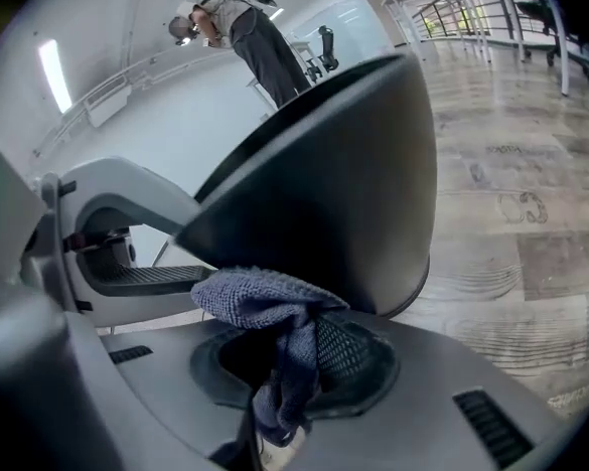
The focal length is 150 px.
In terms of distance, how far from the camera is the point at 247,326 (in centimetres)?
7.4

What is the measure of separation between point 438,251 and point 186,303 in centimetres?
30.1

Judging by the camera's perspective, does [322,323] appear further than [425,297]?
No

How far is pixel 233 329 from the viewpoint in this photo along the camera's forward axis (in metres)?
0.070

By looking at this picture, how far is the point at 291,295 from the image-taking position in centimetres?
8.4

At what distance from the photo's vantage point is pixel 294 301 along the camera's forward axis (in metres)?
0.087

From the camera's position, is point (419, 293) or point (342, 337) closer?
point (342, 337)

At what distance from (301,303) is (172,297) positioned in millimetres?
74

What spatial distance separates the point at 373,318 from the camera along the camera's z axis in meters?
0.075

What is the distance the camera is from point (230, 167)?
0.164 m

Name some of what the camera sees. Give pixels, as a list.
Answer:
- blue-grey cloth (263,302)

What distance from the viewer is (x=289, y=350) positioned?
0.091 meters

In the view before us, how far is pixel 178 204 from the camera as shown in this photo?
66 mm

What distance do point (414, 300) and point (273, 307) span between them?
0.206 m

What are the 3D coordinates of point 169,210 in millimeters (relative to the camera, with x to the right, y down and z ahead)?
(-63, -12, 64)

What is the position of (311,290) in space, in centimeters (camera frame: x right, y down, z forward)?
(1.0, 3.3, 8.8)

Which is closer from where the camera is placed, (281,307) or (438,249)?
(281,307)

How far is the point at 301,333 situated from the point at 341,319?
0.096ft
